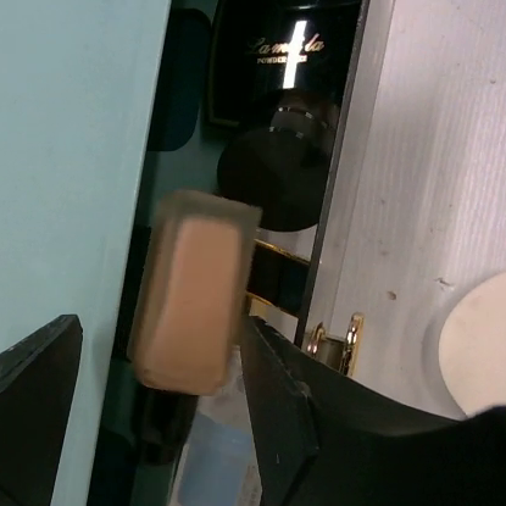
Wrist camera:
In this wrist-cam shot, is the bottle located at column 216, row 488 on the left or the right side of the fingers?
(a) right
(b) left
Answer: a
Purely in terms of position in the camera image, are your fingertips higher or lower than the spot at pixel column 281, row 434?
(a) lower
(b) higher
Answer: b
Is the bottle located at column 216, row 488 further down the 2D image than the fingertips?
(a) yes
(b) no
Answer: a
